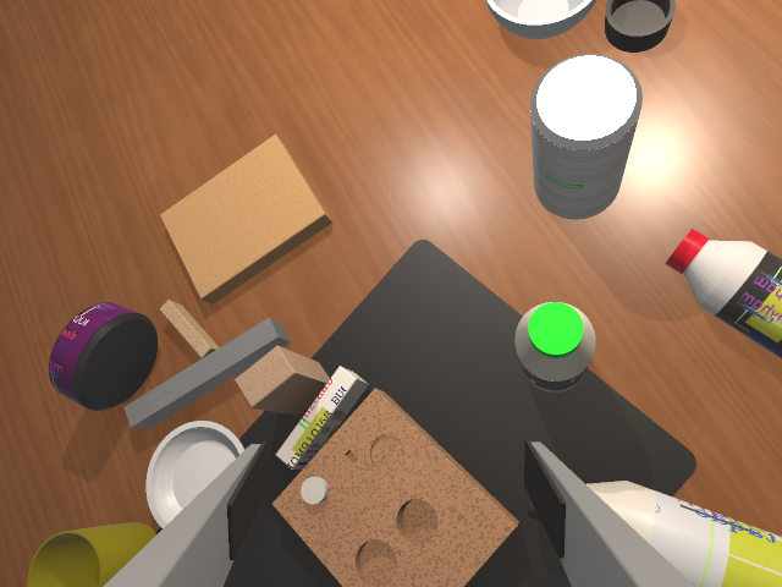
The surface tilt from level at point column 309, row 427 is 0 deg.
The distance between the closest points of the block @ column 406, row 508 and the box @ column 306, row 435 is 0.5 centimetres.
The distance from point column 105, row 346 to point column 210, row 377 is 8.3 centimetres.
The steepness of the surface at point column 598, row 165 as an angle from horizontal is 90 deg.
